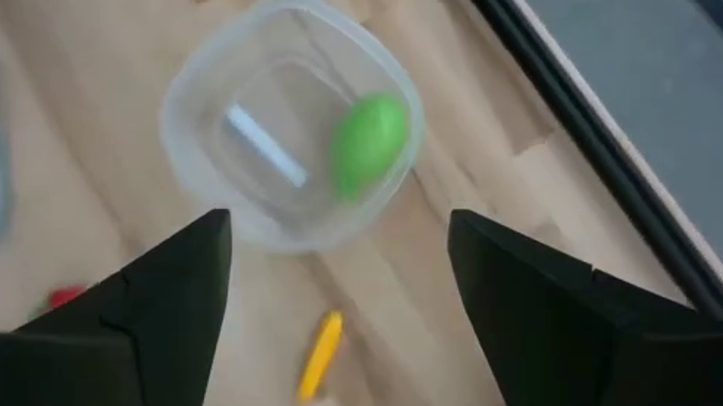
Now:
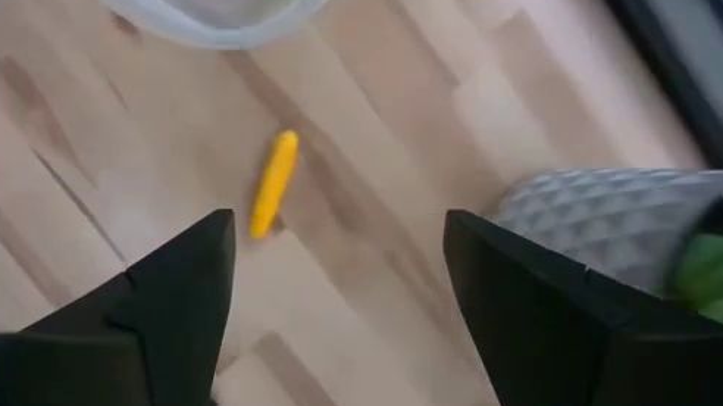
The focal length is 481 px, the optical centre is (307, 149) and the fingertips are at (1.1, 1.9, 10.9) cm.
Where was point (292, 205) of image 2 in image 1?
[335, 378]
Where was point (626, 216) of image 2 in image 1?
out of view
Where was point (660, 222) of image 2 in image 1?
out of view
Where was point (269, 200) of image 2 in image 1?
[316, 367]
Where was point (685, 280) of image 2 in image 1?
out of view
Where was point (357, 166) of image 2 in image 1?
[393, 348]
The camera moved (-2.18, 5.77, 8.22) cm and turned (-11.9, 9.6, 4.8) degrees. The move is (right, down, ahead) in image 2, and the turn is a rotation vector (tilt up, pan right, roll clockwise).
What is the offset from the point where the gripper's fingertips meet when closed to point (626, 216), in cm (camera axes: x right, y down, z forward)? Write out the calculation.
Match in image 1: out of view, so can't triangulate
Estimated depth ≈ 23.7 cm
Right of the camera ≈ 15.9 cm
Down from the camera ≈ 3.4 cm
From the fingertips = (right, down, depth) - fingertips = (15.9, 3.4, 23.7) - (1.1, 1.9, 10.9) = (14.8, 1.5, 12.8) cm
If I closed now, would that point be between the fingertips? no
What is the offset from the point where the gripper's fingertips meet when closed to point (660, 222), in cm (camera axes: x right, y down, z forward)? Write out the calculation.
Match in image 1: out of view, so can't triangulate
Estimated depth ≈ 22.1 cm
Right of the camera ≈ 16.5 cm
Down from the camera ≈ 3.4 cm
From the fingertips = (right, down, depth) - fingertips = (16.5, 3.4, 22.1) - (1.1, 1.9, 10.9) = (15.4, 1.5, 11.2) cm
If I closed now, would that point be between the fingertips? no
